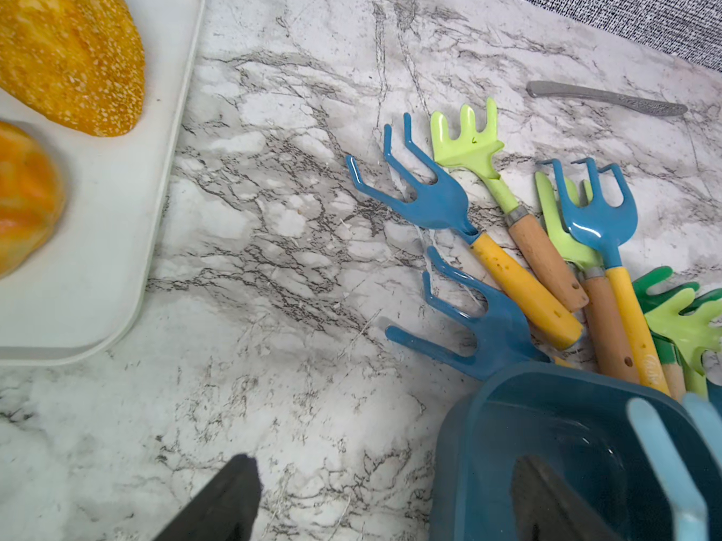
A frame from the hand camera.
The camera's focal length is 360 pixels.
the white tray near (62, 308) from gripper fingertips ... 21.4 centimeters
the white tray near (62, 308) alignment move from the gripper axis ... 18.1 centimeters to the left, 2.4 centimeters down
